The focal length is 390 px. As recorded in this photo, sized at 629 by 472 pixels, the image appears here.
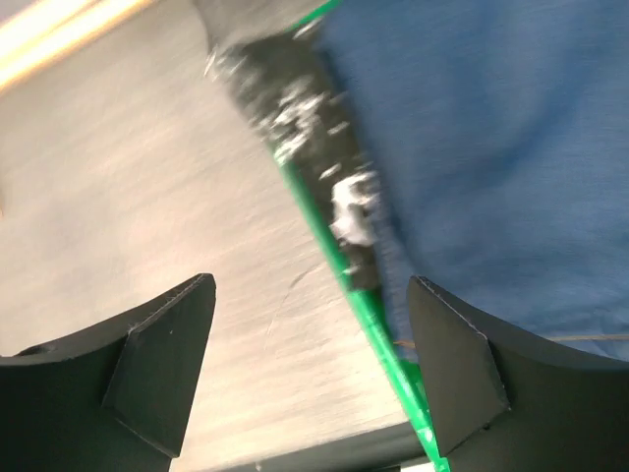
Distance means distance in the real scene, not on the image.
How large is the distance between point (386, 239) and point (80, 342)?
0.201 metres

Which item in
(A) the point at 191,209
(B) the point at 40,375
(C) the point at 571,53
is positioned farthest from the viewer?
(A) the point at 191,209

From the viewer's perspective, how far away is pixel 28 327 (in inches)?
16.99

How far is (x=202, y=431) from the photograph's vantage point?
1.253 feet

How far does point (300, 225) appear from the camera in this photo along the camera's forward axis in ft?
1.165

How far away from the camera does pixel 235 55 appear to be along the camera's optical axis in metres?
0.236

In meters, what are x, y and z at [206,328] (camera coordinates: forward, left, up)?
(0.140, 0.040, -0.034)

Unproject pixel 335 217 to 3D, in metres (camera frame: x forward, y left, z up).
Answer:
(0.277, -0.014, 0.013)

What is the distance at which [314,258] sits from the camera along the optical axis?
352mm

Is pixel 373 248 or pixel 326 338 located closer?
pixel 373 248

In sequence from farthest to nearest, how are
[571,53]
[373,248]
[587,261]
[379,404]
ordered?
1. [379,404]
2. [373,248]
3. [587,261]
4. [571,53]

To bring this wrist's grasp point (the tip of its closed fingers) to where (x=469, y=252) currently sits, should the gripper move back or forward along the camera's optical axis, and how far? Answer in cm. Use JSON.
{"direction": "forward", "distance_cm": 6.3}

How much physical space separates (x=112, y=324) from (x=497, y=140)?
0.184 metres

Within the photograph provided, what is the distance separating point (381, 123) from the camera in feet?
0.724

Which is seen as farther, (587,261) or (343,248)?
(343,248)

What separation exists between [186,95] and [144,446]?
1.174ft

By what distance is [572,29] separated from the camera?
0.175 m

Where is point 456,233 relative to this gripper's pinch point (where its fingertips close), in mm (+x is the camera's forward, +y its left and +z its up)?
(62, -80, 19)

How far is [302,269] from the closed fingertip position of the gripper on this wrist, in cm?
20.7

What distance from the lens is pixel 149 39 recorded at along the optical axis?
1.281 ft

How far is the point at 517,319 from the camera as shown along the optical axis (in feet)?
0.706

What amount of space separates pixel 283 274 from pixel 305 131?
15.3cm

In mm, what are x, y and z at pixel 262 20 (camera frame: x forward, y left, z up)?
(361, 50, 204)

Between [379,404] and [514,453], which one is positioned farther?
[379,404]

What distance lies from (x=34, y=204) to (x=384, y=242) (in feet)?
1.321

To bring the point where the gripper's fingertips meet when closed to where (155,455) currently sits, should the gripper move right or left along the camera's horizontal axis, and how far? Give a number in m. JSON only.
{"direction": "left", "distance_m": 0.038}

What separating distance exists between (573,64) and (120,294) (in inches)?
16.55
